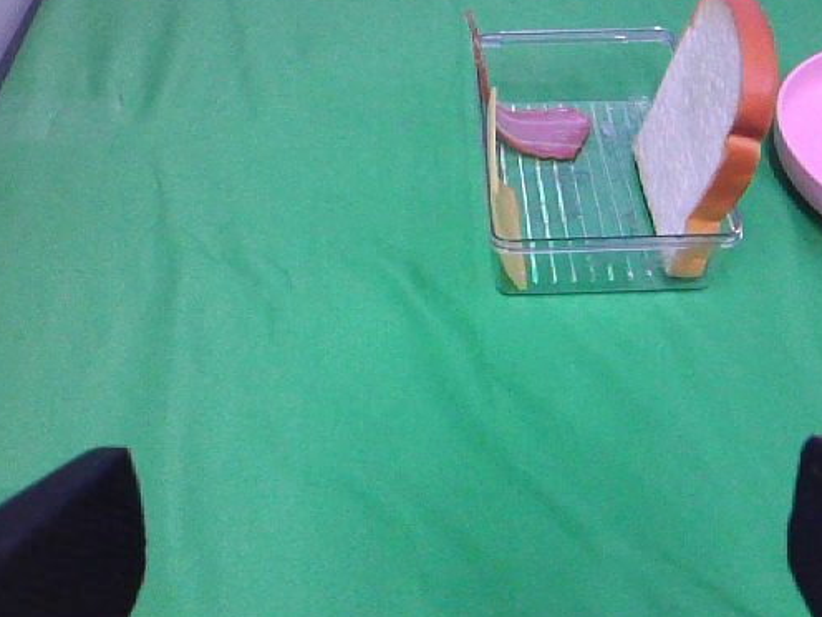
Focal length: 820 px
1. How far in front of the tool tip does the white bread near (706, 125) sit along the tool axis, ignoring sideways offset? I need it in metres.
0.318 m
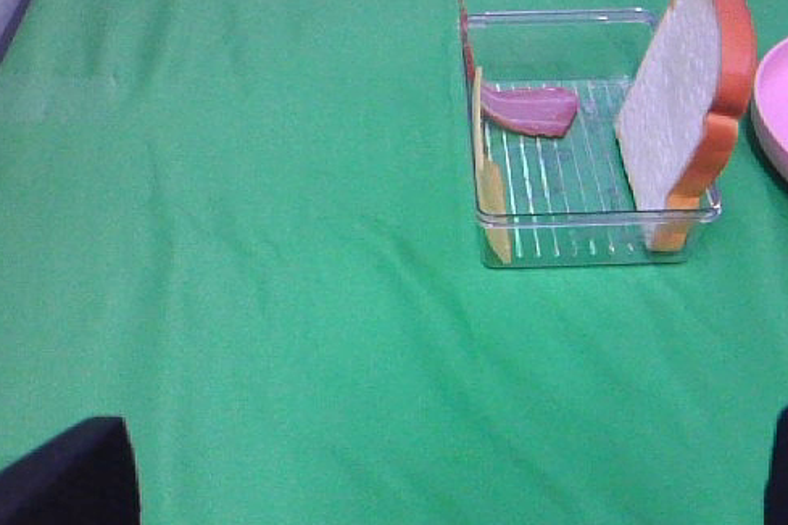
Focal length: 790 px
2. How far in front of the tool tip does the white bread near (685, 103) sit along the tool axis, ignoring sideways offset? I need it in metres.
0.318 m
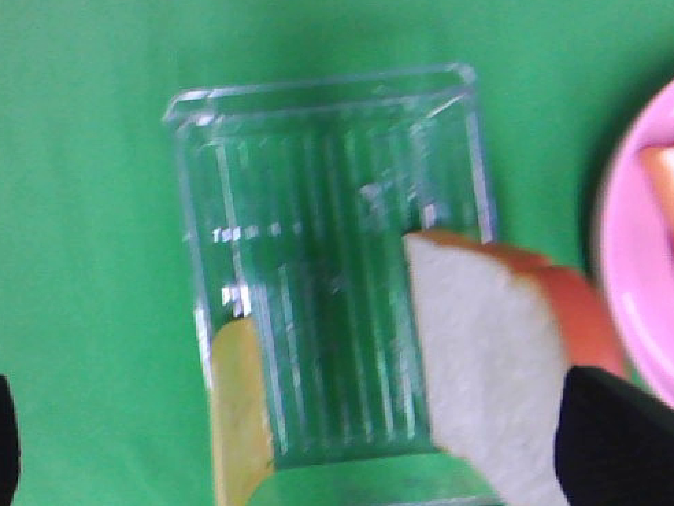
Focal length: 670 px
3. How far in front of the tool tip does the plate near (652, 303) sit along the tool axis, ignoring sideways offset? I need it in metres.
0.203 m
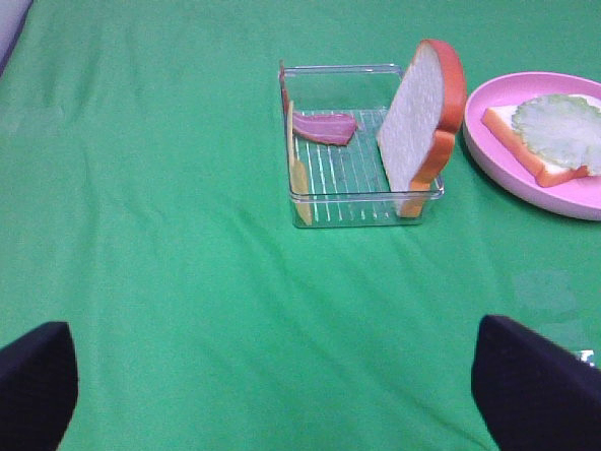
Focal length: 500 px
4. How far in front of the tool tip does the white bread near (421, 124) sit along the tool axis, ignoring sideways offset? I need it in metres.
0.318 m
